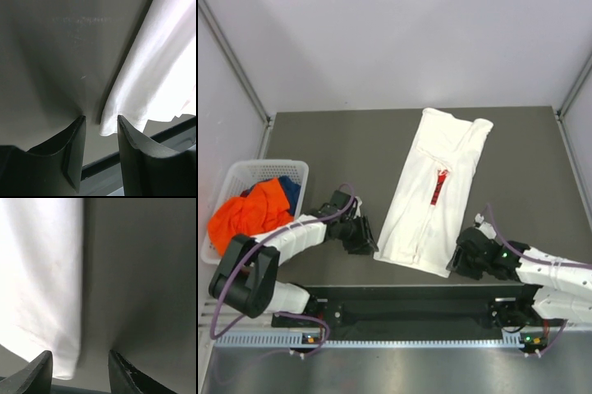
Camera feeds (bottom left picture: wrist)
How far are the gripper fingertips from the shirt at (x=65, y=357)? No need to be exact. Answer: Approx. 2 centimeters
